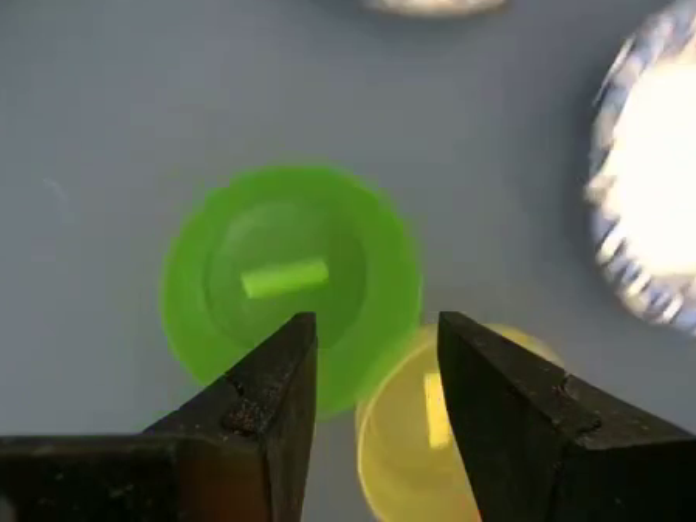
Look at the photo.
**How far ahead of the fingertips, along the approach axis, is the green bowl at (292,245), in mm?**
163 mm

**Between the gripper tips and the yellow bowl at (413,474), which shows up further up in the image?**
the gripper tips

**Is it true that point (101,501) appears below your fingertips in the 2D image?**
yes

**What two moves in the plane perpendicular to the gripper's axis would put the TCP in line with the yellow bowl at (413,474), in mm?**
right 38 mm / down 178 mm

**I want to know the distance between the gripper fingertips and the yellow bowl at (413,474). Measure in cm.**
23.0 cm

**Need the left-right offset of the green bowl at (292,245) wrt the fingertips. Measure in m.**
left 0.033 m

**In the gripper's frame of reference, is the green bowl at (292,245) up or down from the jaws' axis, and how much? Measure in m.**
down 0.037 m

